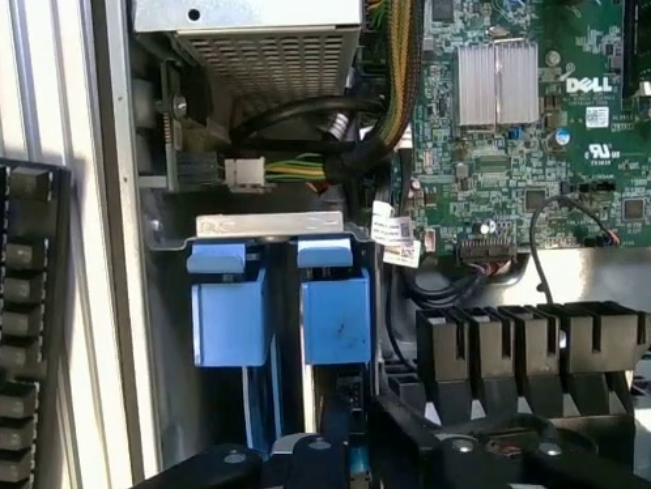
Estimate, in the real 3D scene, the distance from the blue latches seen at (333, 319) to pixel (266, 388).
Answer: Estimated: 5.8 centimetres.
Is the distance from the camera to the blue latches seen at (333, 319) smaller than the distance from the camera to pixel (298, 183)? Answer yes or no.
Answer: Yes.
Looking at this photo, what's the depth of pixel (522, 80)?
Answer: Roughly 28.0 centimetres from the viewpoint.
distance from pixel (522, 80) to pixel (139, 94)?
Answer: I get 21.4 centimetres.
